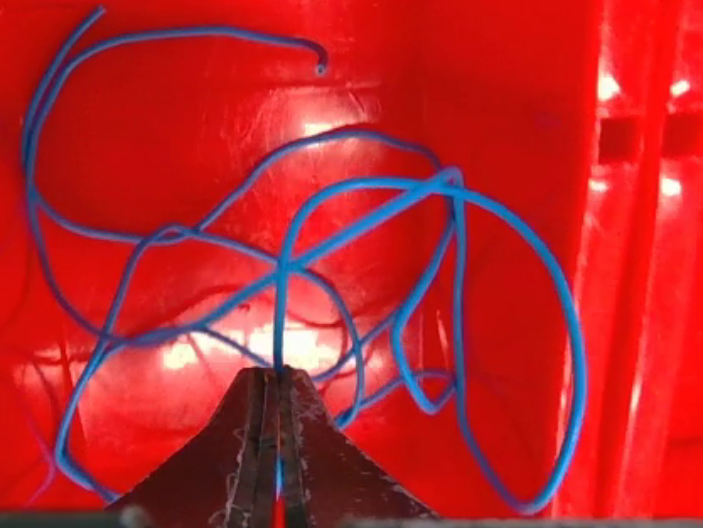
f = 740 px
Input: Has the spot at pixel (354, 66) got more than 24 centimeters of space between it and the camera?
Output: no
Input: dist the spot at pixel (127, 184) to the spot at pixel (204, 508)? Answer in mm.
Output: 119 millimeters
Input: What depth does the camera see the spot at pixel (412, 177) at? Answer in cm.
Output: 19.0 centimeters
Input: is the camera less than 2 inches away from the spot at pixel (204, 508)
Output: no
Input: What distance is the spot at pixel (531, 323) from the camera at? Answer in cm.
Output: 14.3 centimeters
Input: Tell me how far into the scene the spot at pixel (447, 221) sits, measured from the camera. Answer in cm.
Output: 18.7 centimeters
